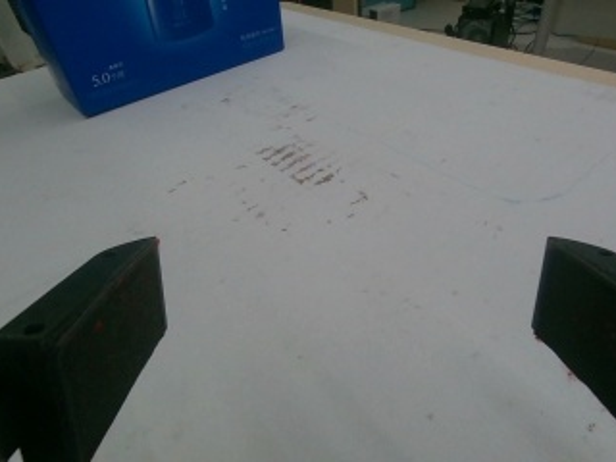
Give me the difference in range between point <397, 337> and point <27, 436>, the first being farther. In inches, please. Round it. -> Estimated 6 inches.
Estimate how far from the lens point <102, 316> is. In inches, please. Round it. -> Depth: 3 inches.
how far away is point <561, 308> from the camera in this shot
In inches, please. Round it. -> It's roughly 3 inches from the lens.
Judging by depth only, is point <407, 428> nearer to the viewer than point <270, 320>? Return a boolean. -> True
